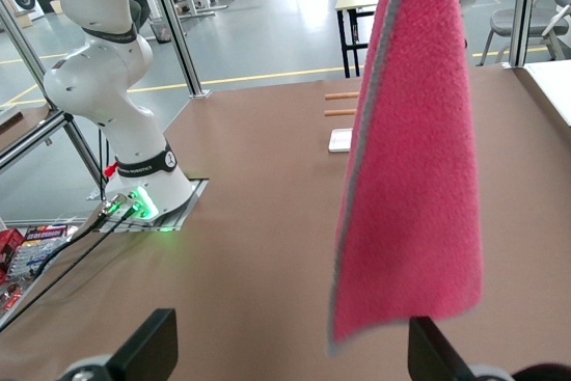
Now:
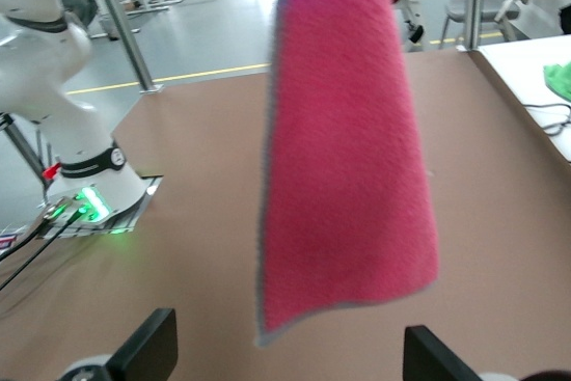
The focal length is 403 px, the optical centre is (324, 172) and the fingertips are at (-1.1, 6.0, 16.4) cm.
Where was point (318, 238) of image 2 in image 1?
[384, 260]
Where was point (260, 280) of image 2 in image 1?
[333, 296]
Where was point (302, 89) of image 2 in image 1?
[387, 133]
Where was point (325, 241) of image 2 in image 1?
[389, 263]
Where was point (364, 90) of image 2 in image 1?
[440, 135]
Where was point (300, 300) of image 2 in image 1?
[362, 315]
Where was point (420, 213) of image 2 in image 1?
[474, 241]
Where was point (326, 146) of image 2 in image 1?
[402, 181]
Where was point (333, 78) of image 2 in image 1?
[415, 123]
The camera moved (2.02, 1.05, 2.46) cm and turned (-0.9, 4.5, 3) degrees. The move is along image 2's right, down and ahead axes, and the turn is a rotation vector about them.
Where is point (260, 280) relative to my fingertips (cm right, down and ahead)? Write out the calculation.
Same point in image 1: (333, 296)
Lens distortion: small
With the camera's turn undone = (333, 296) rotated by (0.9, -4.5, -3) degrees = (308, 289)
Shift in x = 308 - 260 = 48 px
Pixels from centre = 308 - 324 = -16 px
Depth = (focal length * move right - pixels from centre * move ahead) / shift = (403 * 2.02 - (-16) * 2.46) / 48 = (814.06 - (-39.36)) / 48 = 853.42 / 48 = 17.8 cm
Right of the camera = (x - centre x) * depth / focal length = (260 - 324) * 17.8 / 403 = -2.8 cm
Down from the camera = (y - centre y) * depth / focal length = (280 - 172) * 17.8 / 403 = 4.8 cm
From the fingertips = (right, down, depth) - fingertips = (-2.8, 4.8, 17.8) - (-1.1, 6.0, 16.4) = (-1.7, -1.2, 1.4) cm
If I closed now, would that point be between the fingertips? no
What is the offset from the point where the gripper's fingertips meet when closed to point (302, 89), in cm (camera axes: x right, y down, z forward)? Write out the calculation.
Same point in image 1: (387, 133)
Lens distortion: small
With the camera's turn undone = (387, 133) rotated by (0.9, -4.5, -3) degrees = (353, 125)
Shift in x = 353 - 302 = 51 px
Pixels from centre = 353 - 324 = 29 px
Depth = (focal length * move right - pixels from centre * move ahead) / shift = (403 * 2.02 - 29 * 2.46) / 51 = (814.06 - 71.34) / 51 = 742.72 / 51 = 14.6 cm
Right of the camera = (x - centre x) * depth / focal length = (302 - 324) * 14.6 / 403 = -0.8 cm
Down from the camera = (y - centre y) * depth / focal length = (89 - 172) * 14.6 / 403 = -3.0 cm
From the fingertips = (right, down, depth) - fingertips = (-0.8, -3.0, 14.6) - (-1.1, 6.0, 16.4) = (0.3, -9.0, -1.8) cm
If I closed now, would that point be between the fingertips? no
